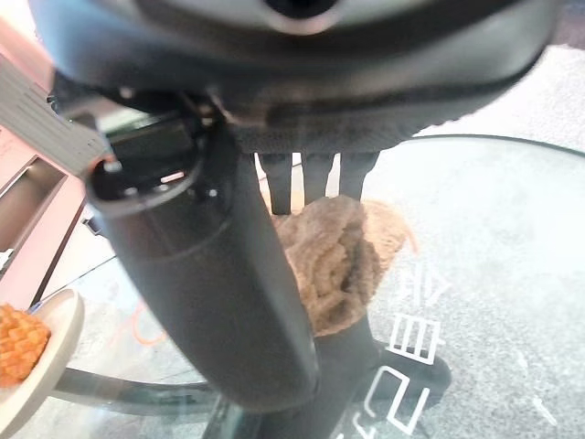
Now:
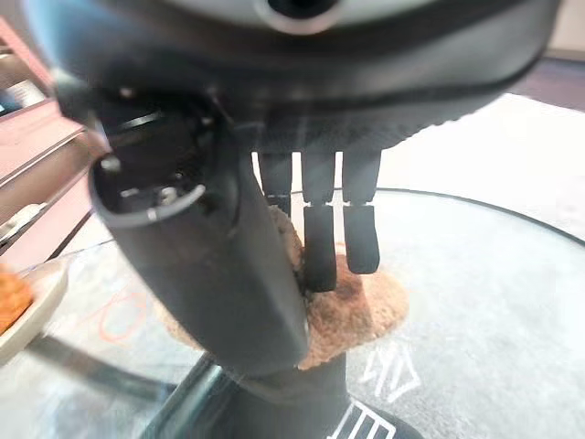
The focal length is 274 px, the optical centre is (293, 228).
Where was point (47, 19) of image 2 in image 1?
on the gripper
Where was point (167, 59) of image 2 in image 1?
on the gripper
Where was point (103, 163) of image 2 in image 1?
on the gripper
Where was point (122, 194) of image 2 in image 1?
on the gripper
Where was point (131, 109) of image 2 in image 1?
on the gripper
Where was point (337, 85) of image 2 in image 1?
on the gripper
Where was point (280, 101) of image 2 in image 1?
on the gripper
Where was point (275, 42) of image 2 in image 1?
on the gripper
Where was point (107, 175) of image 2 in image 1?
on the gripper
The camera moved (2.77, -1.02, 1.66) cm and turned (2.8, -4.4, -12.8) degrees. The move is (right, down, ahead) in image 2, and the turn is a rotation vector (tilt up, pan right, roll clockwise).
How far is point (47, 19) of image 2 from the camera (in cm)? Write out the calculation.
In image 1: it moves with the camera, so can't triangulate
Depth by eye ≈ 3.7 cm
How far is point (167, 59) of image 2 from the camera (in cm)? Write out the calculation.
In image 1: it moves with the camera, so can't triangulate
Depth by eye ≈ 4.2 cm
